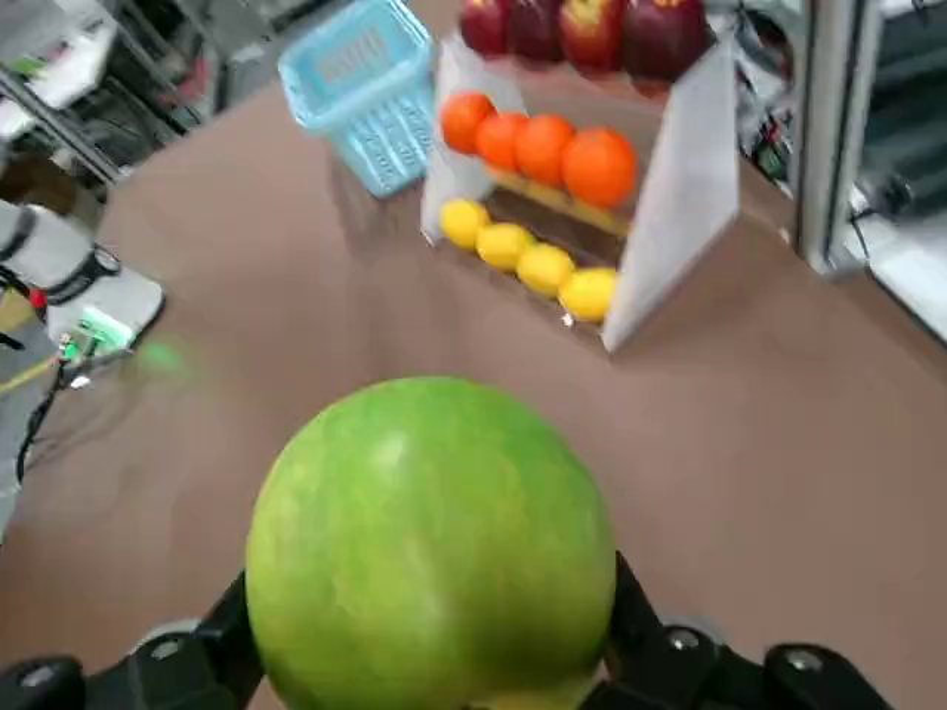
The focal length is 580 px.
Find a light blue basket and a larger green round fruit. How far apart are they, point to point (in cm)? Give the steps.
Light blue basket: at (357, 104), depth: about 78.3 cm
Larger green round fruit: at (432, 550), depth: about 9.8 cm
Offset in the image plane: about 41.2 cm
Depth offset = 78.3 - 9.8 = 68.5 cm
Straight-line distance = sqrt(offset in the image plane^2 + depth offset^2) = sqrt(41.2^2 + 68.5^2) = 79.9 cm
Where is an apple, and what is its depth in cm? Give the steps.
Pixel: (589, 22)
Opposite edges: (561, 36), (622, 36)
Apparent size = 622 - 561 = 61 px
Actual size: about 5.9 cm
Distance from the camera = focal length * actual size / apparent size = 580 * 5.9 / 61 = 56.1 cm
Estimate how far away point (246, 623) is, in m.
0.118
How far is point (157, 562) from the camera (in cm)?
69.9
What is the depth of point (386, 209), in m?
0.927
